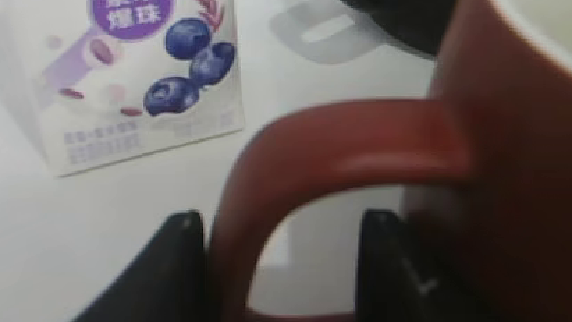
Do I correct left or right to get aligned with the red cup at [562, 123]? Right, that's it.
